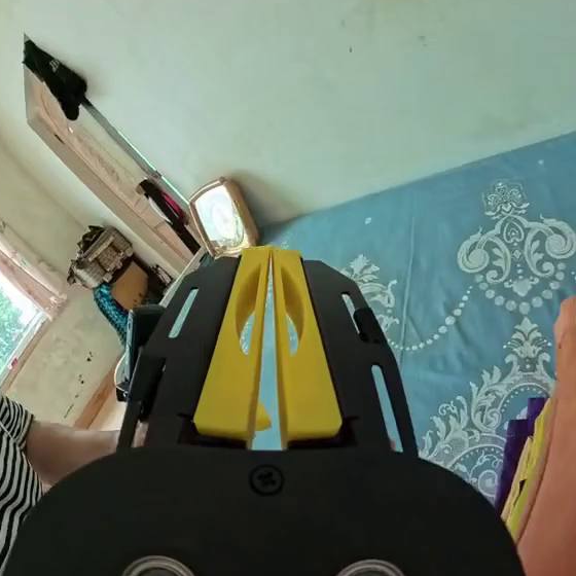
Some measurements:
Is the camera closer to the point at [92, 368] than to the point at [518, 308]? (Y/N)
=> N
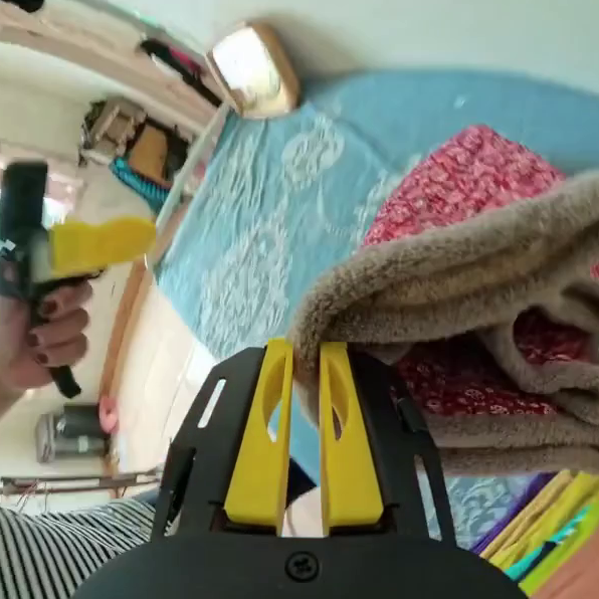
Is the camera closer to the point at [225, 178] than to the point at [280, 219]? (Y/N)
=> N
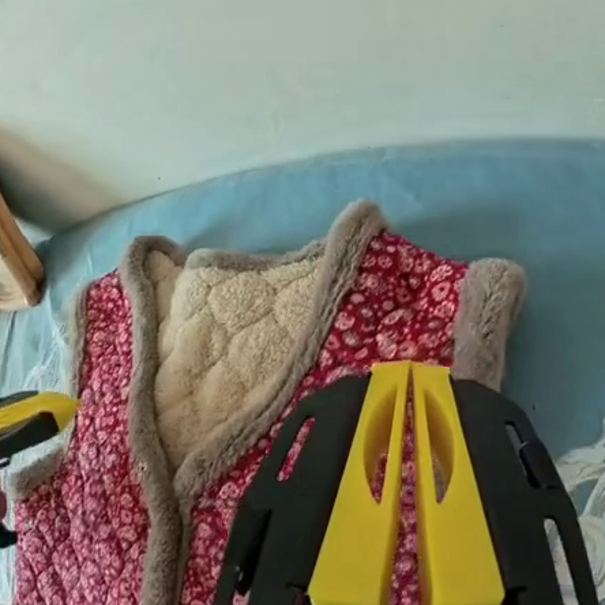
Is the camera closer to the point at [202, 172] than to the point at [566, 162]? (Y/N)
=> N
